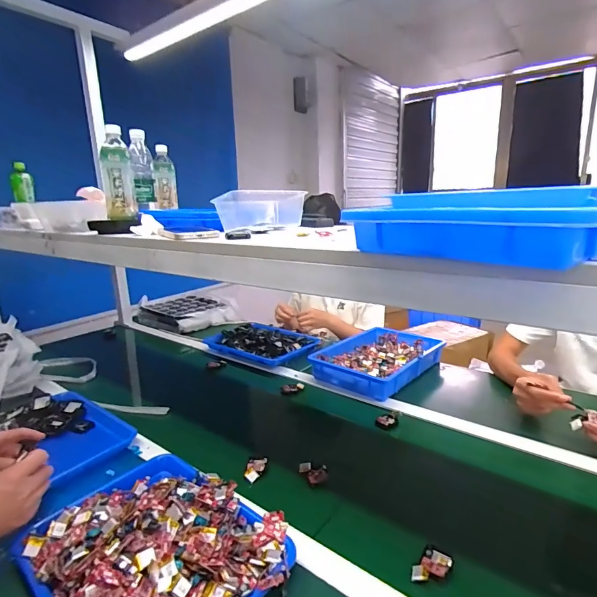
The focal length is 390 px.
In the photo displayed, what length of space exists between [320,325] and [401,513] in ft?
2.148

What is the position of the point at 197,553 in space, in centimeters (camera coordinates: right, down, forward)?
(-12.3, 30.9, 47.0)

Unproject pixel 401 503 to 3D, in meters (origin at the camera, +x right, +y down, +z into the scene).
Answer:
(0.203, 0.404, 0.763)

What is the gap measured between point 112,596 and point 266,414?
637mm

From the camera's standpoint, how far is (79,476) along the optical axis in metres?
0.685

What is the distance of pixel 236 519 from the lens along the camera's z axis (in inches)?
21.74

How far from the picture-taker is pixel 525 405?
0.787 meters

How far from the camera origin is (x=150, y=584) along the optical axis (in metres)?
0.428

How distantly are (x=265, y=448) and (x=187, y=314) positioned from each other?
0.612 metres

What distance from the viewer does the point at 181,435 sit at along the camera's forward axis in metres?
0.880

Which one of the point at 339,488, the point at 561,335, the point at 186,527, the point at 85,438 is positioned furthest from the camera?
the point at 339,488

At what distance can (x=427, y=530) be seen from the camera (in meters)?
0.742

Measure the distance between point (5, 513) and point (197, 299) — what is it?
3.681 feet

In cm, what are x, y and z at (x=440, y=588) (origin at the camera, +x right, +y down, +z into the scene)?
(17.7, 36.3, 48.6)

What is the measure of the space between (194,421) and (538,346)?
1348 mm

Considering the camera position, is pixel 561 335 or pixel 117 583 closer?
pixel 117 583

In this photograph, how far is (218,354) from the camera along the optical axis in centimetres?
118.4

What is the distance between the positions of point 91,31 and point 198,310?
3.195ft

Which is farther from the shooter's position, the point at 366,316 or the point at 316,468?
the point at 366,316

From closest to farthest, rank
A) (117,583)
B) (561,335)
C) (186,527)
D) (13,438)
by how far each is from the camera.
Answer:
(117,583) → (186,527) → (13,438) → (561,335)

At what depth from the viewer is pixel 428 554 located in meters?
0.518

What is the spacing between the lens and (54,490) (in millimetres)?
648

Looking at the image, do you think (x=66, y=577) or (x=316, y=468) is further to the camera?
(x=316, y=468)
